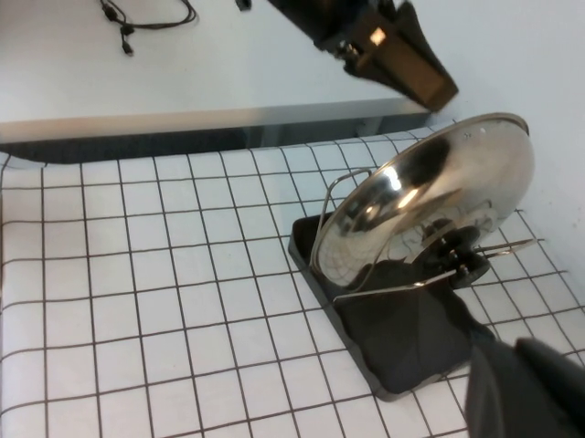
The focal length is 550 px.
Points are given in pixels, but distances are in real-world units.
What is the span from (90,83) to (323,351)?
1.406 ft

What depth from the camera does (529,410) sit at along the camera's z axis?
0.087 meters

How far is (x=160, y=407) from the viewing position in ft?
1.591

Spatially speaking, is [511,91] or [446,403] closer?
[446,403]

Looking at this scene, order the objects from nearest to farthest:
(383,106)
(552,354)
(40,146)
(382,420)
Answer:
(552,354), (382,420), (40,146), (383,106)

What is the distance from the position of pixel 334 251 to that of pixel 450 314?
7.31 inches

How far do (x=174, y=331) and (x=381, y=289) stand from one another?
213 millimetres

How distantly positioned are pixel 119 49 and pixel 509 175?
526 millimetres

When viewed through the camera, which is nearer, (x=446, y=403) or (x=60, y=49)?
(x=446, y=403)

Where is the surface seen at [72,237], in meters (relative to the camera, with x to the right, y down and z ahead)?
(-0.226, 0.007, 0.579)

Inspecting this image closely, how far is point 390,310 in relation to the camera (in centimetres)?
57.4

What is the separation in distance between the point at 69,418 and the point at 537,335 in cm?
47.7

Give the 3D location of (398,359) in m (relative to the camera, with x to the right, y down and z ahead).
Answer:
(0.105, 0.124, 0.538)

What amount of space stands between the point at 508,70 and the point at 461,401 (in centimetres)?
49.4

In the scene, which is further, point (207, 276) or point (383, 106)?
point (383, 106)

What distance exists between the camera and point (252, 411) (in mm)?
497

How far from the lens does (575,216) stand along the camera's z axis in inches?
28.42

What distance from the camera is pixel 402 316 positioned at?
0.573 m

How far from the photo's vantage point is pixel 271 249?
61.5 cm

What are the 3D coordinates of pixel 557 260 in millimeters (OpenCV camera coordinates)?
(331, 37, 695)

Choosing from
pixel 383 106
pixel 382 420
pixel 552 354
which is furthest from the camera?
pixel 383 106

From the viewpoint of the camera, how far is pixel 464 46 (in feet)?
2.877

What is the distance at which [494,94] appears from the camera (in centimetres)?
83.1
